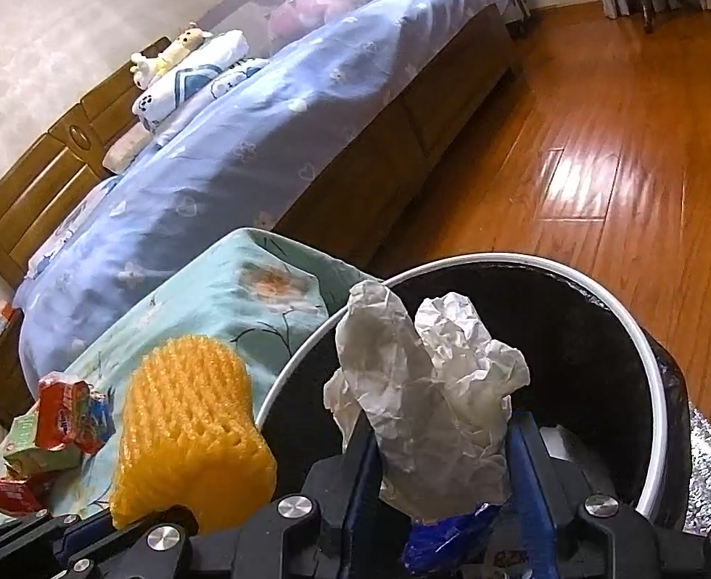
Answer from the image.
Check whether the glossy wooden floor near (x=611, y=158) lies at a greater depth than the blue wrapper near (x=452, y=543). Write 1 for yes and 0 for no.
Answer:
1
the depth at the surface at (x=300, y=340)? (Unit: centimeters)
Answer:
32.9 cm.
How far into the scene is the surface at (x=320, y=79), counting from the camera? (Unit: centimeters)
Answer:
86.3 cm.
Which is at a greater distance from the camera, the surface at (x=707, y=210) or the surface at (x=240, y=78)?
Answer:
The surface at (x=240, y=78).
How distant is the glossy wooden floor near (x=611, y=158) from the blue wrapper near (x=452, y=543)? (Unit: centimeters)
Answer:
100.1 cm.
